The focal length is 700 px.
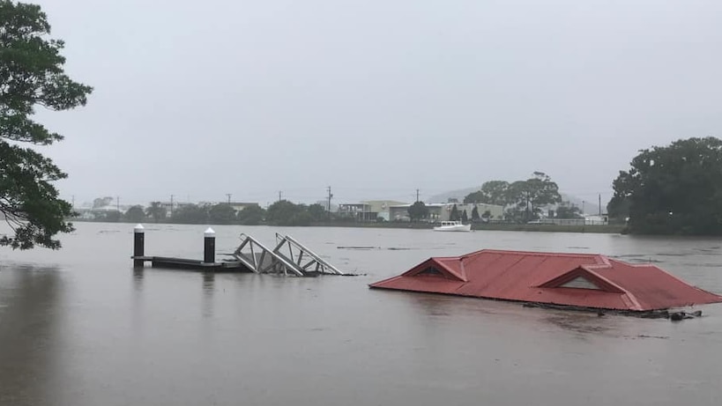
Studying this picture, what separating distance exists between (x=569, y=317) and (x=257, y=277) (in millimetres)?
10447

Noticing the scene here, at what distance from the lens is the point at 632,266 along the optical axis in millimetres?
15349

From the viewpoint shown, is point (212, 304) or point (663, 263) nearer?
point (212, 304)

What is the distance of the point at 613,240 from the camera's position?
7237 cm

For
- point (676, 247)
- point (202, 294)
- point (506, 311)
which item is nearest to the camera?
point (506, 311)

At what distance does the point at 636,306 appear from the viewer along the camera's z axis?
1241 cm

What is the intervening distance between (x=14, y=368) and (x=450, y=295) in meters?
9.45

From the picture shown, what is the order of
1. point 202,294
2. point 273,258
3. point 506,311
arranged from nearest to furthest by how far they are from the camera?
point 506,311 < point 202,294 < point 273,258

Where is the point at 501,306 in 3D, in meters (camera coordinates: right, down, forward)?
(2.65, 1.97, 13.19)

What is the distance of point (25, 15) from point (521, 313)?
15.1 m

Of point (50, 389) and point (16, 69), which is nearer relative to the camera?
point (50, 389)

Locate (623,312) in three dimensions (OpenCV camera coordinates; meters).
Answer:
(4.63, 1.93, 12.27)

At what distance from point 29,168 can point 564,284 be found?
13984 millimetres

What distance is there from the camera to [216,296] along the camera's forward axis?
48.7 feet

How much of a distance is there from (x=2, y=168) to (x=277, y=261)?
26.7 feet

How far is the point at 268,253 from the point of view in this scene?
2248 cm

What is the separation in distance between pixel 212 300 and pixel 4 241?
894cm

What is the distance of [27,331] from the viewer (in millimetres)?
9500

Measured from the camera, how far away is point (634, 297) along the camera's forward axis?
1283 centimetres

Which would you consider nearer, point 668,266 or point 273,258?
point 273,258

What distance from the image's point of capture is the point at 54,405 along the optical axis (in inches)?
232

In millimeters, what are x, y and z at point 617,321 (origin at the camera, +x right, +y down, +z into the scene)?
(4215, 1941, 11436)

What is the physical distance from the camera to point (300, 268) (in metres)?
22.0
